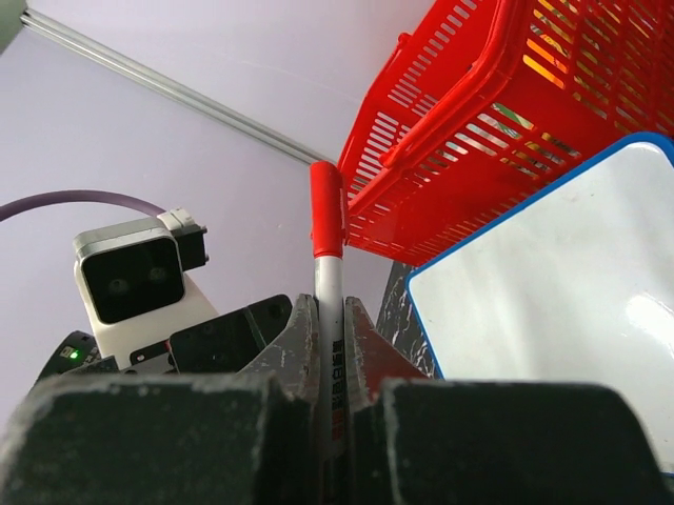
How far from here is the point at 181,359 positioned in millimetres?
190

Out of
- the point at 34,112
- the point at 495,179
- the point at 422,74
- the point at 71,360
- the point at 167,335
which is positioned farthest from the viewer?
the point at 34,112

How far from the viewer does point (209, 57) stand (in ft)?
2.703

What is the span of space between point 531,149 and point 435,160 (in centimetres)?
8.8

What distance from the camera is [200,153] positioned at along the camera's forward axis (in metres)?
0.919

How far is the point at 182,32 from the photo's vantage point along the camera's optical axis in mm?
783

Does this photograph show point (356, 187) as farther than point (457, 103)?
Yes

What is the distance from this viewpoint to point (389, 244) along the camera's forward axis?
60.9 centimetres

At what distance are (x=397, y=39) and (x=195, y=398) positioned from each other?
2.450 ft

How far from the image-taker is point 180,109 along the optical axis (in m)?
0.932

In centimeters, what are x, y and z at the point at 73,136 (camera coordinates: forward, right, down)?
(83.7, -55.0, -24.8)

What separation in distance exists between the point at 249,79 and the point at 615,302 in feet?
2.600

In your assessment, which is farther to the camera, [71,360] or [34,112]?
[34,112]

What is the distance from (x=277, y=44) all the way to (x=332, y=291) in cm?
74.2

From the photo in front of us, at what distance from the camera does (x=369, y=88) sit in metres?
0.788

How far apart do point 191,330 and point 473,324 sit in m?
0.284

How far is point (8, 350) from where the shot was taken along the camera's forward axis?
68.3 centimetres

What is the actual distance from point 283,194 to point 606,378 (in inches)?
30.71

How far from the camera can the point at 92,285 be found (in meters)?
0.188

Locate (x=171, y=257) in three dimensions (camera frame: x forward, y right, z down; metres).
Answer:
(0.203, -0.084, 0.000)

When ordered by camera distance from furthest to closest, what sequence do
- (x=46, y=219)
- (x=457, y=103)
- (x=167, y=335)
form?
(x=46, y=219)
(x=457, y=103)
(x=167, y=335)

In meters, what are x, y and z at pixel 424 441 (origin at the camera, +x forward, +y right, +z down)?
(0.035, 0.007, 0.016)

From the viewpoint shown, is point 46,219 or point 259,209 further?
point 259,209
